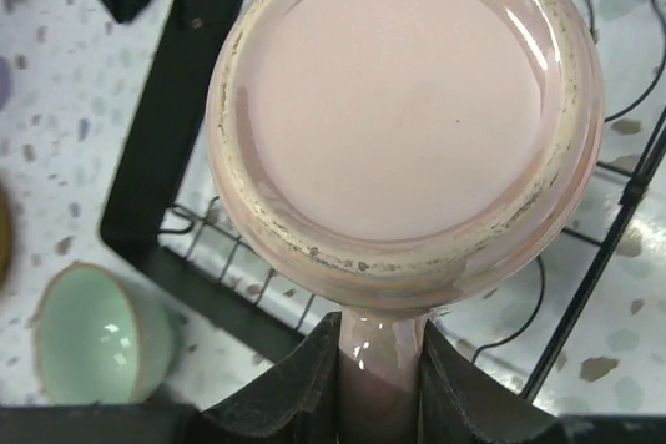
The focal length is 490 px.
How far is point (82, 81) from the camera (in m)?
0.442
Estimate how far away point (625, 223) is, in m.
0.256
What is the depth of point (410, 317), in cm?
11.0
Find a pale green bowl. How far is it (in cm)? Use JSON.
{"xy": [105, 337], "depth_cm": 38.8}
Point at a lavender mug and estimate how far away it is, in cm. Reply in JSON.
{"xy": [404, 110], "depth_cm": 9.8}
